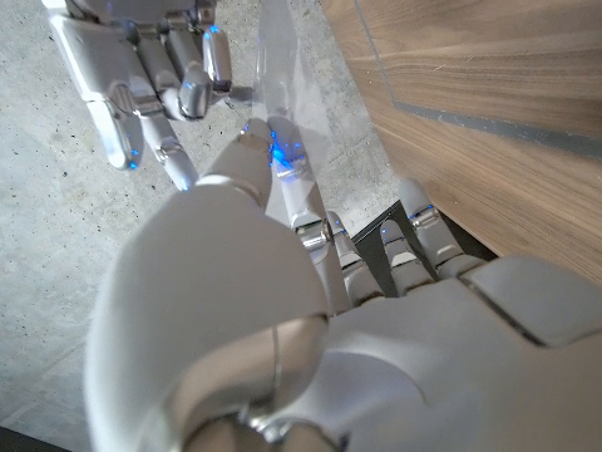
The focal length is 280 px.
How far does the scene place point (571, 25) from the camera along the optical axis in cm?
17.4

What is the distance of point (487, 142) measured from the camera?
1.076ft

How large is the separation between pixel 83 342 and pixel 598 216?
1.24 meters

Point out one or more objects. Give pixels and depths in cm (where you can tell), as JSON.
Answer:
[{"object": "grey strip", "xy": [562, 136], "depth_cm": 22.1}, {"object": "table", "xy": [537, 87], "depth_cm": 22.2}, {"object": "clear plastic sheet", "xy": [276, 75]}]

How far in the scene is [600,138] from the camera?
192mm

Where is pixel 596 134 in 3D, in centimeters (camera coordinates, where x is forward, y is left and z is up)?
(19.3, -22.8, 6.4)

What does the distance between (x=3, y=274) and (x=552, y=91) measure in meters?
1.19

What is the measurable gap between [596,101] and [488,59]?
0.10 m

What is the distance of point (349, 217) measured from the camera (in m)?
0.88

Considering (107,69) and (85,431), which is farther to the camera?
(85,431)

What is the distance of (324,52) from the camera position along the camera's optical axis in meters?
0.70

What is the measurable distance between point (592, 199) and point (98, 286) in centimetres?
108.5

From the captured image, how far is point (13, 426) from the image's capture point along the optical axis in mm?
1044

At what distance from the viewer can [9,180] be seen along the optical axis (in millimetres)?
745

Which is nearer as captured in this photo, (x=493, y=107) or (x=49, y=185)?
(x=493, y=107)

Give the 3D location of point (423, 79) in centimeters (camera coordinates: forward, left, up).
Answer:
(39.5, -18.0, 19.6)

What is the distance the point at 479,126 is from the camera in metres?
0.33
